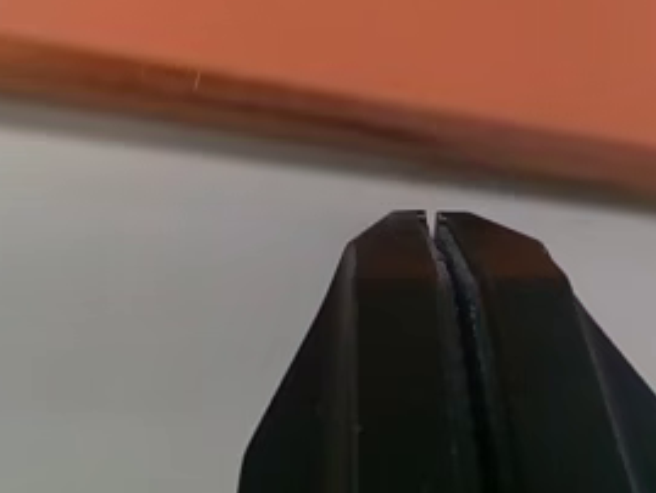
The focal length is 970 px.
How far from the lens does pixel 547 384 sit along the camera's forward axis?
6.7cm

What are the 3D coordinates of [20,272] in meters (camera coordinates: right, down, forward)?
(-0.029, 0.002, 0.093)

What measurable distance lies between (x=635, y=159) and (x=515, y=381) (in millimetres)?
59

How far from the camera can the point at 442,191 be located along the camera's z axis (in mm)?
110

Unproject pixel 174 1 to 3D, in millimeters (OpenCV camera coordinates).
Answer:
(-16, -25, 97)

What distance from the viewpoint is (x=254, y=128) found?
101 mm

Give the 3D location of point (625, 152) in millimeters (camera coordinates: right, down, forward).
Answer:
(36, -11, 116)

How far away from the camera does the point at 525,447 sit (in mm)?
63

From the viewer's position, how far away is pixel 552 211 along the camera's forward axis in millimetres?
115

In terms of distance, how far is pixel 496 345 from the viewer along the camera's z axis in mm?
70

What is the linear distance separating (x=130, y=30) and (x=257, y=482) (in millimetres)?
49

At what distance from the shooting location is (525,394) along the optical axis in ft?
0.22

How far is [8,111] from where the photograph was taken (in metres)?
0.10

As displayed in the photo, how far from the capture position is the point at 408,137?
0.10m
